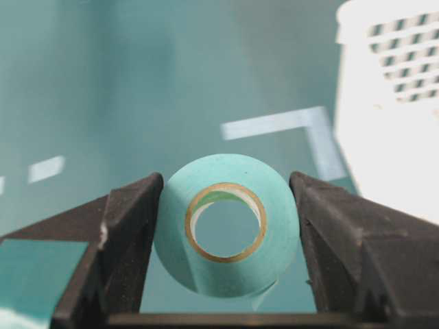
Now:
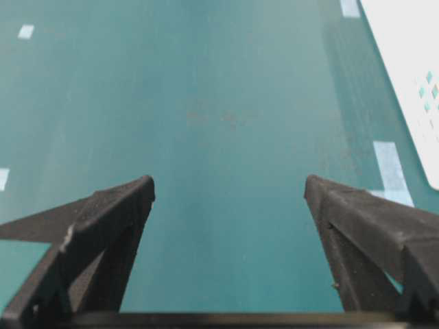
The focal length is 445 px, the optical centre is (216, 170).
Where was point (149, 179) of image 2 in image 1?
on the gripper
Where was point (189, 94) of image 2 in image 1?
out of view
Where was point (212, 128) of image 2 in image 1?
out of view
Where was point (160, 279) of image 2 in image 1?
out of view
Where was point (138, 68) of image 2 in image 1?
out of view
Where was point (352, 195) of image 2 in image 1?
on the gripper
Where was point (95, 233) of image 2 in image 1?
on the gripper
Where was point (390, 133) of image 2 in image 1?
out of view
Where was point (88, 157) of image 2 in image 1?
out of view
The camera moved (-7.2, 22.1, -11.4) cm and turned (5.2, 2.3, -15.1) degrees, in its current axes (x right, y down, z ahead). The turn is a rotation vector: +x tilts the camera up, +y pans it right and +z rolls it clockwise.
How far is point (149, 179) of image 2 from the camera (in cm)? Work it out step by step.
Same point in image 1: it moves with the camera, so can't triangulate
Depth ≈ 15.0 cm
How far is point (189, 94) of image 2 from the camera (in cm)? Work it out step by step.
Same point in image 1: out of view, so can't triangulate
Depth ≈ 37.8 cm
